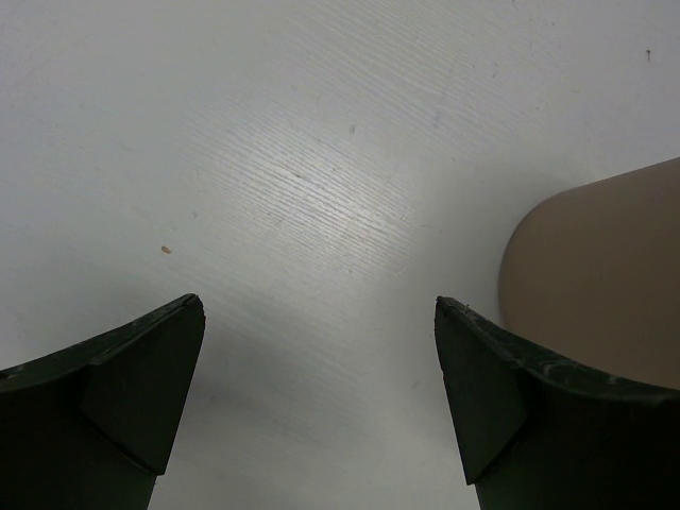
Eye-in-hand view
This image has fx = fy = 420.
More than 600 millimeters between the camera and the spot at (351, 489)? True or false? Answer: False
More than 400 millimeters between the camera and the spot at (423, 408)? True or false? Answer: False
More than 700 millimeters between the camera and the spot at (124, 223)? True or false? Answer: False
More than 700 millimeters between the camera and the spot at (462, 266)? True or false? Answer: False
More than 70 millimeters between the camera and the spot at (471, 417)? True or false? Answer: True
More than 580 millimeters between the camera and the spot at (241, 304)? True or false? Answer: False
